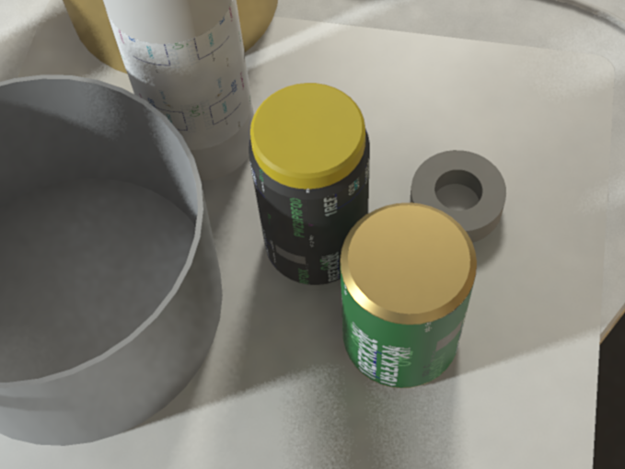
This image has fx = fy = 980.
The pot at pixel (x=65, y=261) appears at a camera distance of 66.0 centimetres.
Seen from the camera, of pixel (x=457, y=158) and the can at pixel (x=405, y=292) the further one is pixel (x=457, y=158).
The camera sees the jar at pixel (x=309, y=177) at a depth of 53.0 centimetres.
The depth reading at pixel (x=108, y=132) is 63.7 centimetres.
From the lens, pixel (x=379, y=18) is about 75.4 centimetres away.
